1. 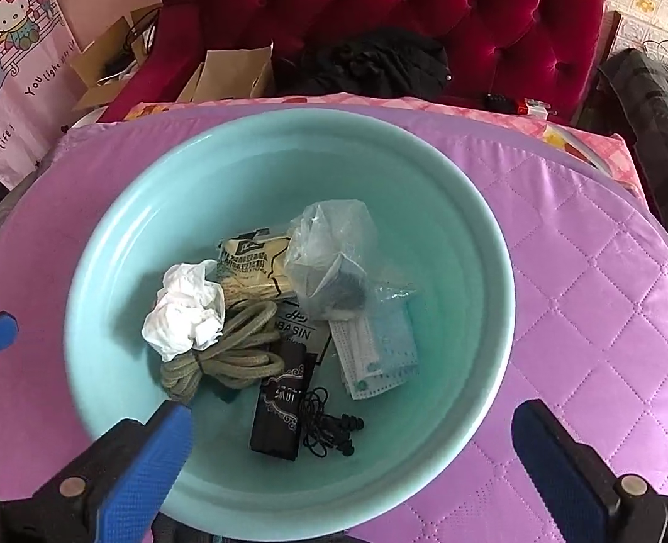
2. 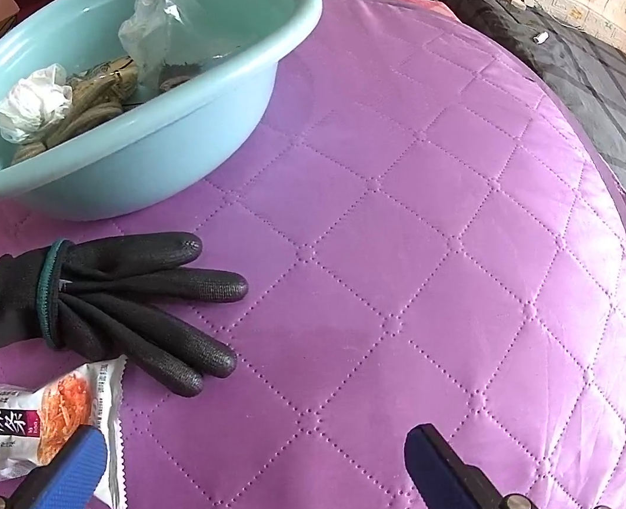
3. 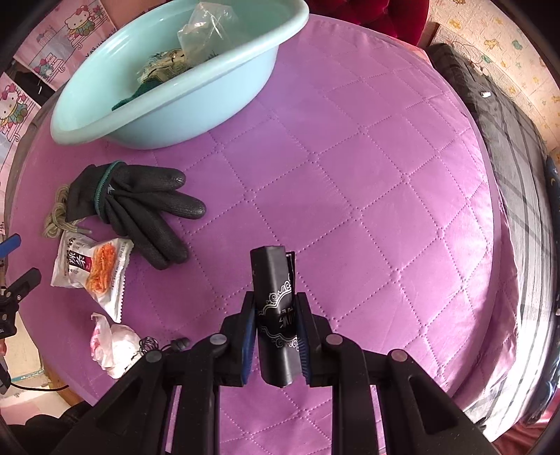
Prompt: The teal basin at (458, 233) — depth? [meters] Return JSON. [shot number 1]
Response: {"answer_m": 0.223}

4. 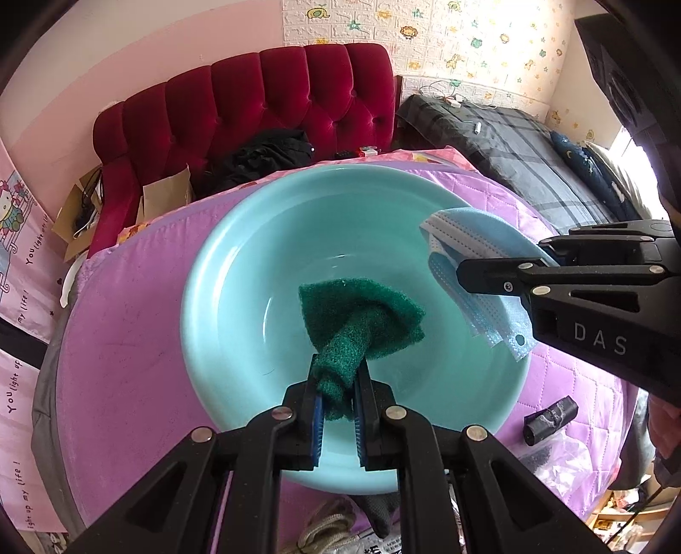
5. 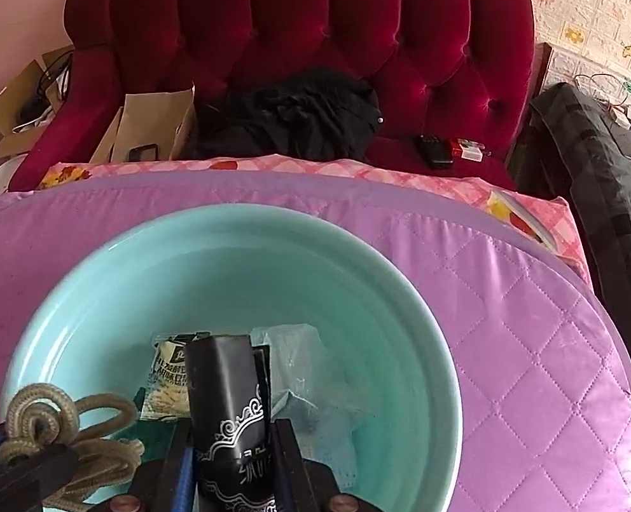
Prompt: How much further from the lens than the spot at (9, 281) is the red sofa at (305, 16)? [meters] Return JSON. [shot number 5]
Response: {"answer_m": 0.520}

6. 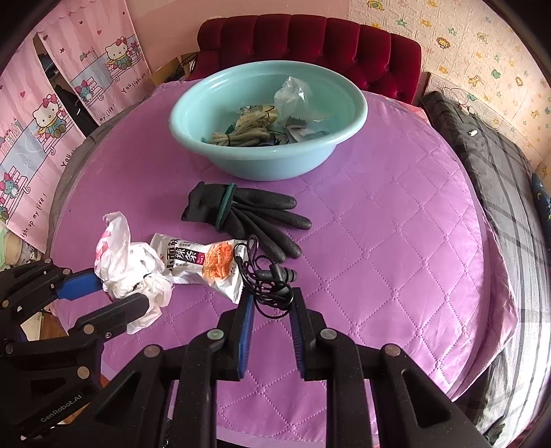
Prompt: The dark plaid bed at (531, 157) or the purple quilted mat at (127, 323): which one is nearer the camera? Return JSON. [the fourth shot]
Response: {"answer": "purple quilted mat"}

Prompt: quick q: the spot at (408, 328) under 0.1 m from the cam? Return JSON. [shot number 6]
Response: {"answer": false}

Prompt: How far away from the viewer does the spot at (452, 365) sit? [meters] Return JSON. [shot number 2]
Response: {"answer_m": 0.165}

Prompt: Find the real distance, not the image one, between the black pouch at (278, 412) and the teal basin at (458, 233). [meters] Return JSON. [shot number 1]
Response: {"answer_m": 0.158}

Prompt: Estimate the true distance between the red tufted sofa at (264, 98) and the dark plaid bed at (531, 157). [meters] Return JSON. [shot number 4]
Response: {"answer_m": 1.234}

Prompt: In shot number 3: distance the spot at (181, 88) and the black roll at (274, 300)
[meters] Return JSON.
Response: {"answer_m": 0.120}

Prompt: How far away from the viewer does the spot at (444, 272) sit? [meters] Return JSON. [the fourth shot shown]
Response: {"answer_m": 0.140}

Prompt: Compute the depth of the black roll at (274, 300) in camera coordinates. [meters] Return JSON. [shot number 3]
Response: {"answer_m": 0.103}

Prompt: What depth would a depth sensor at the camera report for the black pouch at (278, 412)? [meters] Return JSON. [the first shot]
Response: {"answer_m": 0.235}

